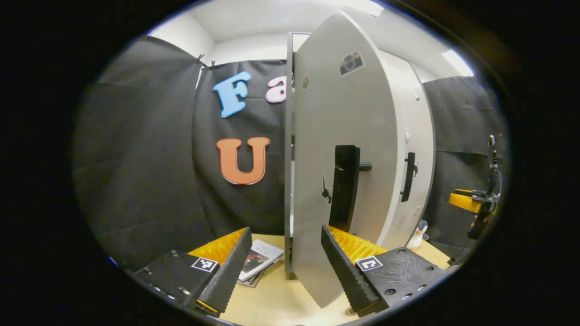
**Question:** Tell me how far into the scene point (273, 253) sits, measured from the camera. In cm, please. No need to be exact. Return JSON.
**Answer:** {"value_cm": 56}

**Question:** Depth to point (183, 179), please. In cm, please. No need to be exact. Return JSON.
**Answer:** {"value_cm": 73}

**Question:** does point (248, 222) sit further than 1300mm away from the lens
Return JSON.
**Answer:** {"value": false}

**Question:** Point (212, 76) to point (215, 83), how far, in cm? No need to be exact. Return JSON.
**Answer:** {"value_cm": 10}

